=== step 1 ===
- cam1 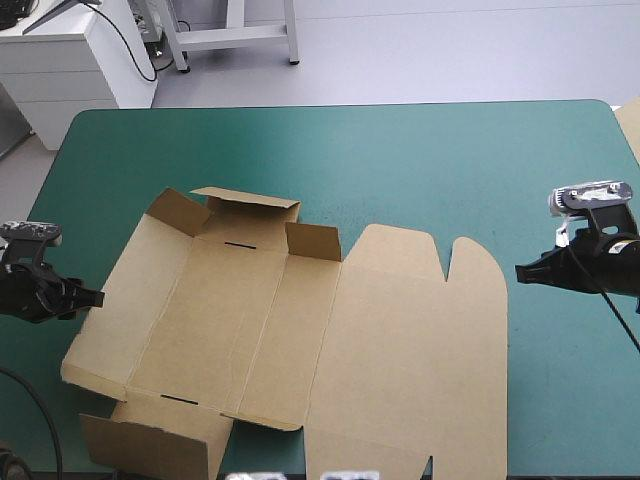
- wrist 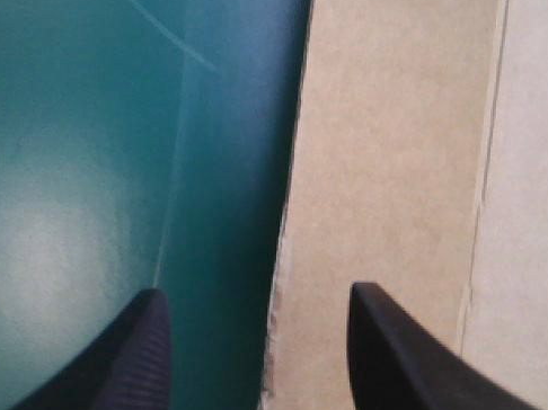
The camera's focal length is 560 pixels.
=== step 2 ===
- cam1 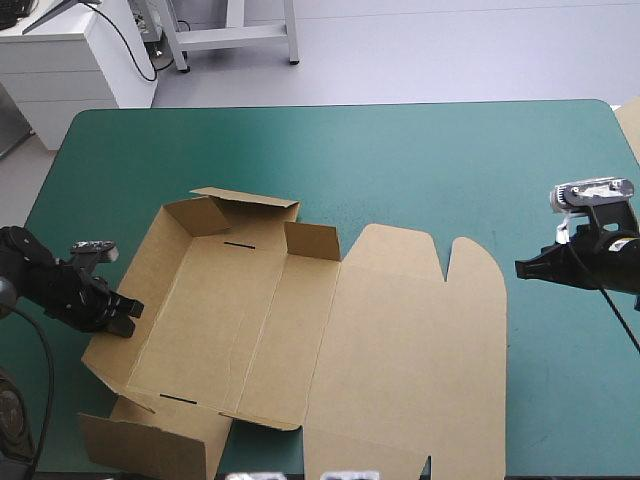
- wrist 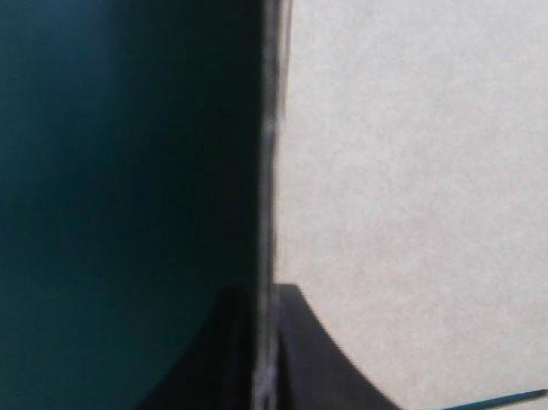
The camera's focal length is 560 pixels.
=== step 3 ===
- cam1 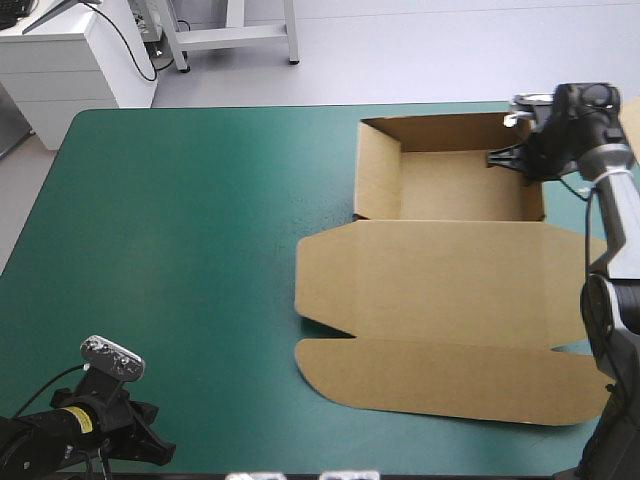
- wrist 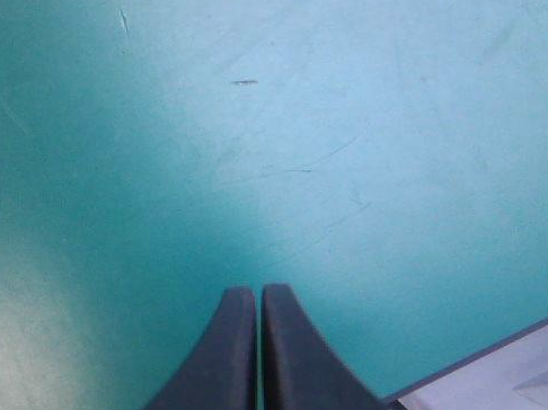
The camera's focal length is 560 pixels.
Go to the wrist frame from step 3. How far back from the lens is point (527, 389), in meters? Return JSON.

{"answer_m": 0.220}

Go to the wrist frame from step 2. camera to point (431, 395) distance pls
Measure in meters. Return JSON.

{"answer_m": 0.204}

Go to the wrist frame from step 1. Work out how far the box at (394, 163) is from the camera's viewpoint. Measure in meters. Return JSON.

{"answer_m": 0.222}

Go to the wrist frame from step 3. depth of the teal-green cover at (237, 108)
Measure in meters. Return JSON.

{"answer_m": 0.208}

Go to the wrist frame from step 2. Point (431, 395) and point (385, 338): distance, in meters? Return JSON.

{"answer_m": 0.036}

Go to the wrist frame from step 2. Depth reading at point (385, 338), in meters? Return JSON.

{"answer_m": 0.186}

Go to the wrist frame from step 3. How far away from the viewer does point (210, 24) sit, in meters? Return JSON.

{"answer_m": 0.207}

